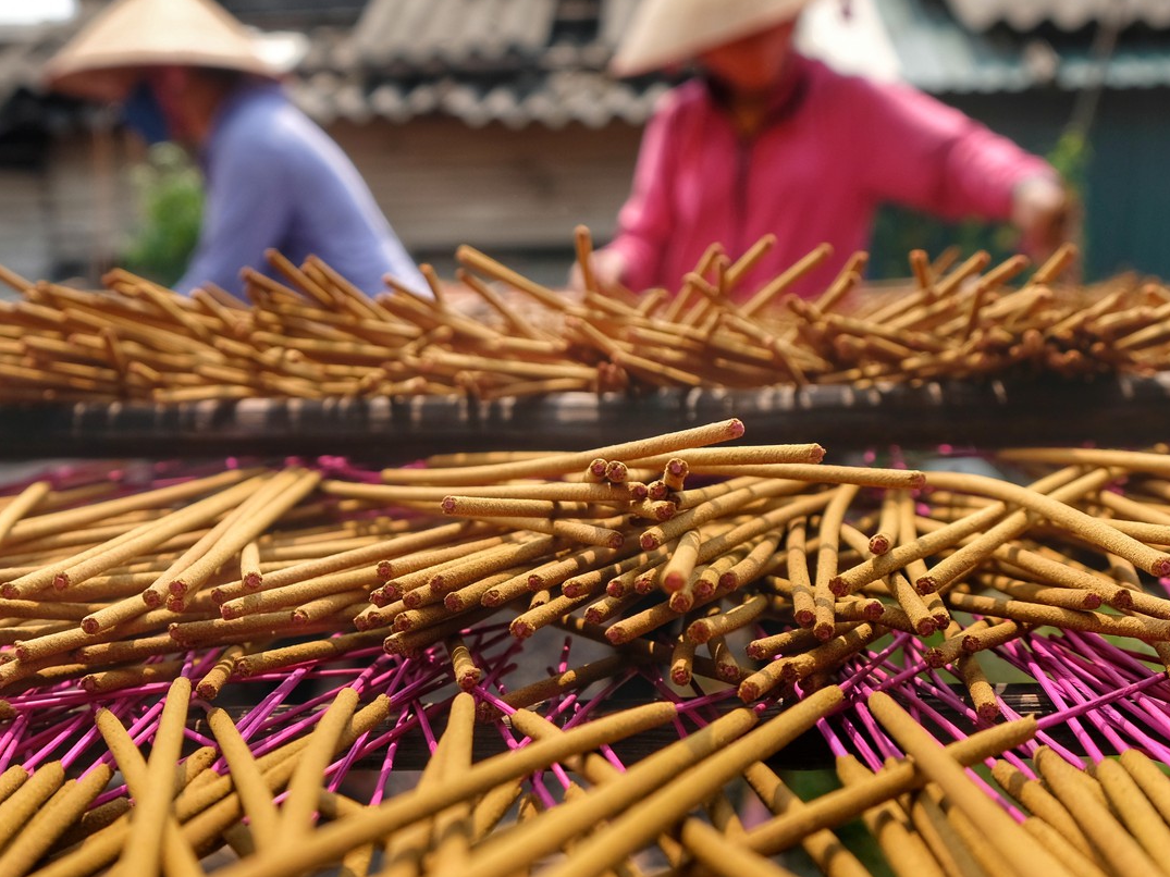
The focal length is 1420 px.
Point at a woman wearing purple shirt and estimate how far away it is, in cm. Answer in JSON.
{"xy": [231, 138], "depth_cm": 236.0}
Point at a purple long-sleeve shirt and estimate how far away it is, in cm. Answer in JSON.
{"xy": [285, 199], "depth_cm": 234.2}
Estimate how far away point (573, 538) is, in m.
0.962
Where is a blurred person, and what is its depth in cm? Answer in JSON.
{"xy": [786, 125], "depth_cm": 233.7}
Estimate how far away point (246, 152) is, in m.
2.334
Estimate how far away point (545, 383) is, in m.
1.187
